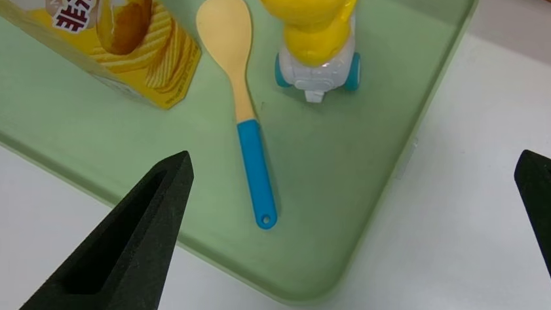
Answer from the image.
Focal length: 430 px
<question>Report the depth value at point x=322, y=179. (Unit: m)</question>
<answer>Approximately 0.289 meters</answer>
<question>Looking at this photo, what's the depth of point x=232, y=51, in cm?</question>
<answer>Approximately 32.5 centimeters</answer>
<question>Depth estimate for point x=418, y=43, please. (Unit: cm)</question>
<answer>Approximately 29.6 centimeters</answer>
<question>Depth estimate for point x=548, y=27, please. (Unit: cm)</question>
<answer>Approximately 27.9 centimeters</answer>
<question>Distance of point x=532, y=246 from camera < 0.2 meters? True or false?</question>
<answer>False</answer>
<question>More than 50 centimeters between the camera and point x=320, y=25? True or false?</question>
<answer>False</answer>
